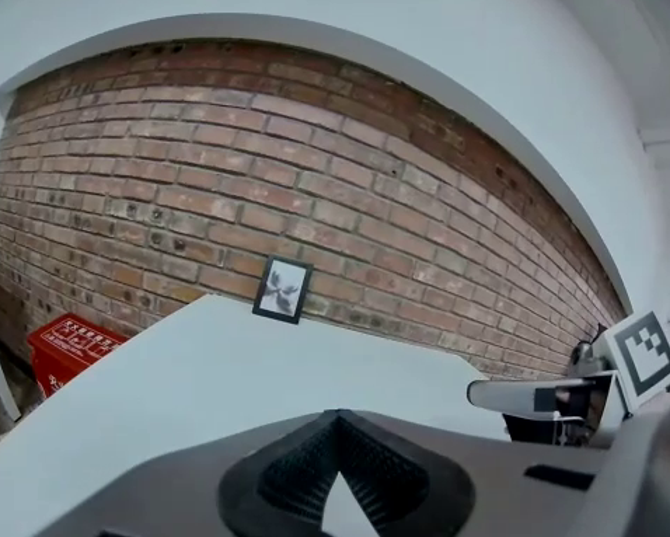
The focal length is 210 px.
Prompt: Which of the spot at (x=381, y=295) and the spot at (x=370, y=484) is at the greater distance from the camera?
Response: The spot at (x=381, y=295).

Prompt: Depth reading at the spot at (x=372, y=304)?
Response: 22.0 inches.

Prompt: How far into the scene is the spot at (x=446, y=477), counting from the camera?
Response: 1.5 inches.

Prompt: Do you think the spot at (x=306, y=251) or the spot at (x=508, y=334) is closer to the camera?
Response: The spot at (x=306, y=251).

